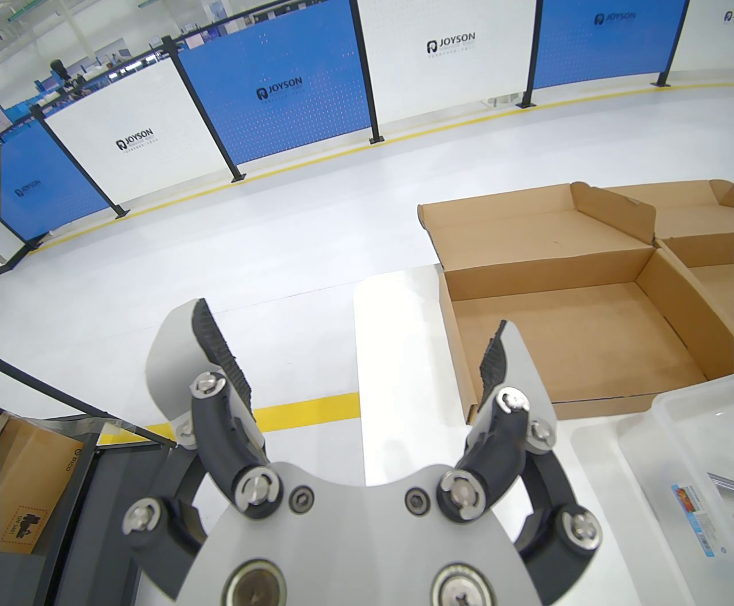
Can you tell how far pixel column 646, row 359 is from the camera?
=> Maybe 337 mm.
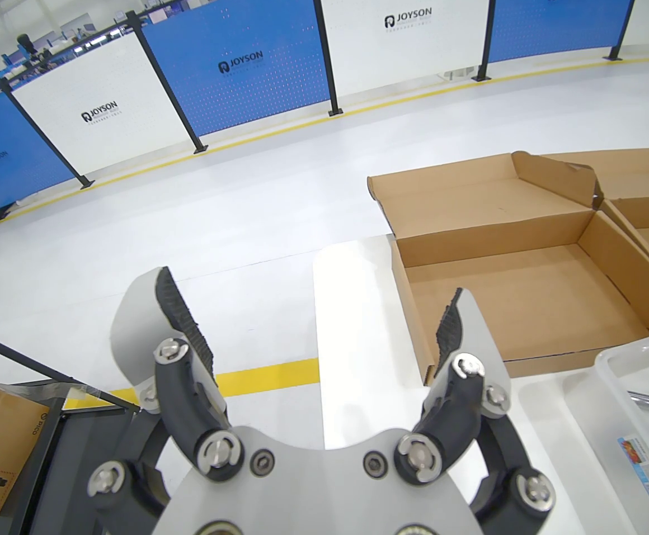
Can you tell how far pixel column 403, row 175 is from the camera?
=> Maybe 592 mm.
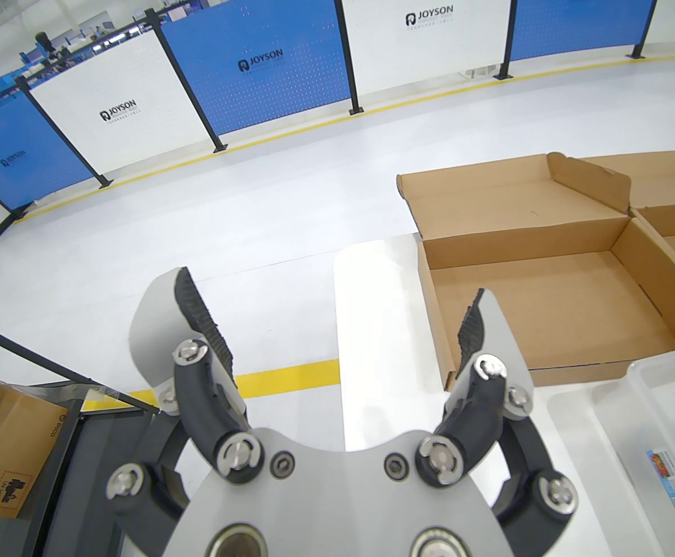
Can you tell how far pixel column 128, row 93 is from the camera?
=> Maybe 2383 mm.
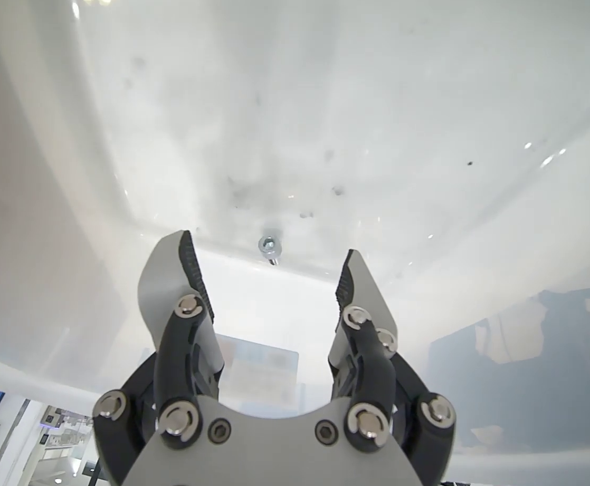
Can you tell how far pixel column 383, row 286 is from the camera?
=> Maybe 168 mm.
